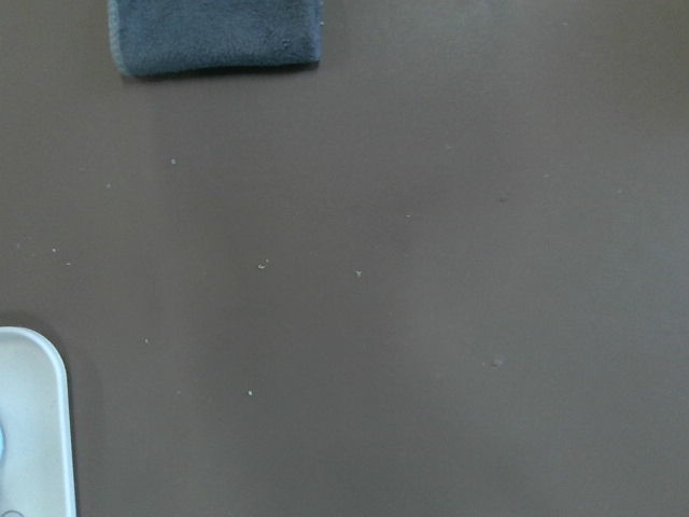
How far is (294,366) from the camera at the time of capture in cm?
30.0

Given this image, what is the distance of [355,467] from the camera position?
29.8 centimetres

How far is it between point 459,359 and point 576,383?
67 mm

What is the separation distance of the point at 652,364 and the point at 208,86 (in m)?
0.304

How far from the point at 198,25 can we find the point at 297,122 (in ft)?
0.261

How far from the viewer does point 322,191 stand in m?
0.295

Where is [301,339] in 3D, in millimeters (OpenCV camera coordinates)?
(-26, 50, 299)

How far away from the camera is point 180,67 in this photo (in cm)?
29.5

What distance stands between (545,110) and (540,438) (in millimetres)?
187

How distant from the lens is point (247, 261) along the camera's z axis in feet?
0.989

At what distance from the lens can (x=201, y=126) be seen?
30.2 cm

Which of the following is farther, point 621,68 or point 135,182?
point 135,182

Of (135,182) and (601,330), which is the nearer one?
(601,330)

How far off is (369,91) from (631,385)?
0.735 feet

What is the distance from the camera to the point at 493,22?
0.282 metres

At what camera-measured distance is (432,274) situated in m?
0.290

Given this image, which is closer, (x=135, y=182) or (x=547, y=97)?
(x=547, y=97)

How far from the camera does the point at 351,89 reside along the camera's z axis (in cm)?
29.2

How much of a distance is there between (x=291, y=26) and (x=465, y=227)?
0.153 meters

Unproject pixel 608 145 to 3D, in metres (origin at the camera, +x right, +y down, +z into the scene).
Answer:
(0.147, -0.062, 0.277)

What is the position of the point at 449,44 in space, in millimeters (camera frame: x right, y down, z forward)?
(59, -122, 285)
